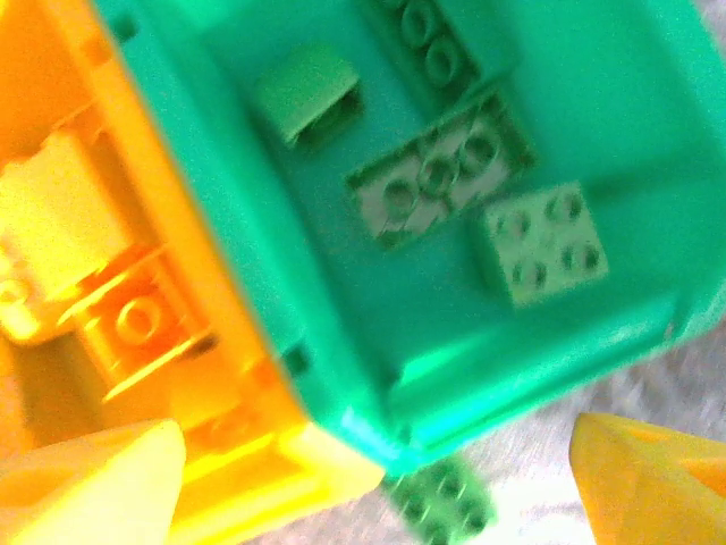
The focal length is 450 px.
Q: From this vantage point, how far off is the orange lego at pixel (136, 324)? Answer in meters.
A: 0.15 m
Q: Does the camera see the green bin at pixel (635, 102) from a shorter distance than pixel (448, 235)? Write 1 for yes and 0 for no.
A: 1
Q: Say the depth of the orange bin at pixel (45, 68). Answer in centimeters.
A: 14 cm
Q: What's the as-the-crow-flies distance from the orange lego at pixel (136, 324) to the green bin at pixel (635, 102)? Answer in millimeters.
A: 165 mm
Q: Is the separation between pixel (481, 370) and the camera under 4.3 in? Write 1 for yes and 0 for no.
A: 0
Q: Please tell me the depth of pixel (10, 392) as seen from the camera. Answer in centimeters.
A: 15 cm
